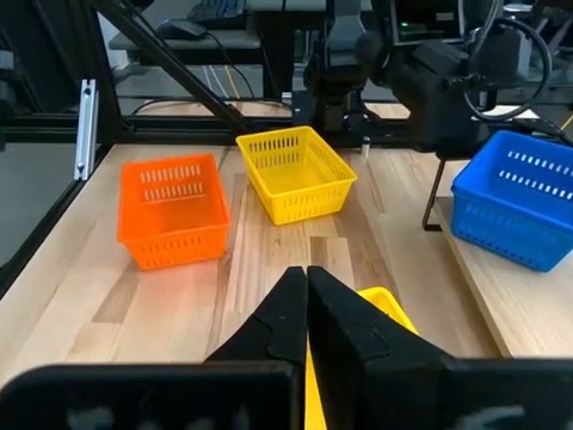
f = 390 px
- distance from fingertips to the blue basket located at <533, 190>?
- 17 inches.
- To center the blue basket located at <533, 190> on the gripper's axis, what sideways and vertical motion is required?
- Right by 11 inches and down by 3 inches.
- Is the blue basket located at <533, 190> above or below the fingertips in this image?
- Above.
